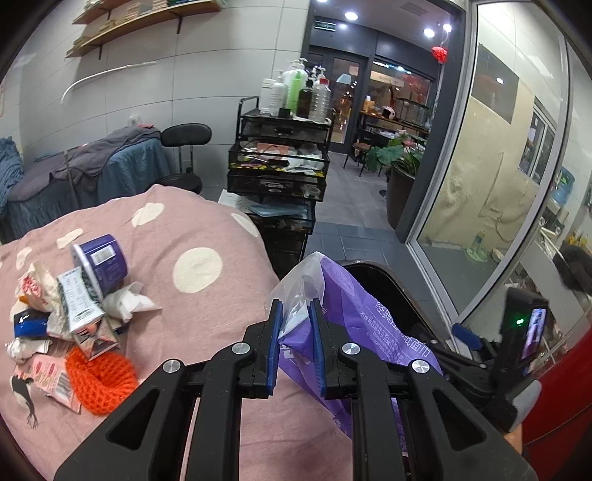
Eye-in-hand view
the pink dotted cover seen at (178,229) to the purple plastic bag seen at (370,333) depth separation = 20 centimeters.
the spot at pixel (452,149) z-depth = 112 centimeters.
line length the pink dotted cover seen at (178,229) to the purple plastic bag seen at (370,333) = 30 centimeters.
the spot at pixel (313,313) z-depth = 10 centimeters.
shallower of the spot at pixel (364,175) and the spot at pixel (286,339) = The spot at pixel (286,339).
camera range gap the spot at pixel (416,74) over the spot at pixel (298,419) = 294 centimeters.
